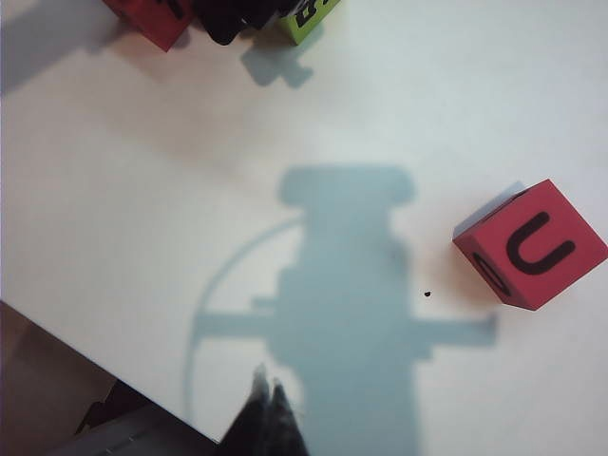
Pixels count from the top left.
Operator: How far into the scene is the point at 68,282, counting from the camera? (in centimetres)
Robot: 30.9 cm
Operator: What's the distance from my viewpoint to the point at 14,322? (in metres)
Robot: 1.119 m
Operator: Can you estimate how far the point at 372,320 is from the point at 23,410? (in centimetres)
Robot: 118.6 cm
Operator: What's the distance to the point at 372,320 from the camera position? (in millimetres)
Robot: 282 mm
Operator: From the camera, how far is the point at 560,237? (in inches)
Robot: 8.9 in
